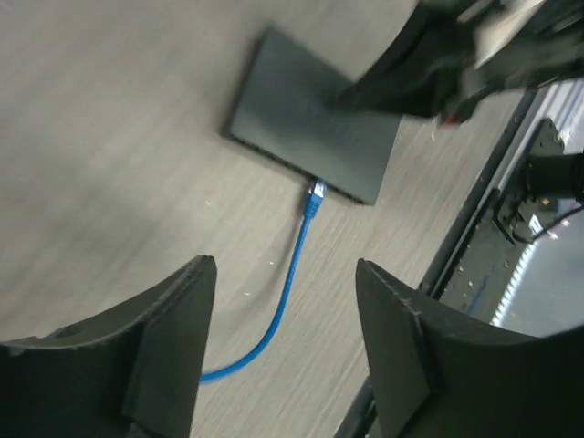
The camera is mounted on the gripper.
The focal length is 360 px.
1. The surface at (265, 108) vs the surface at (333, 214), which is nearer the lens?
the surface at (265, 108)
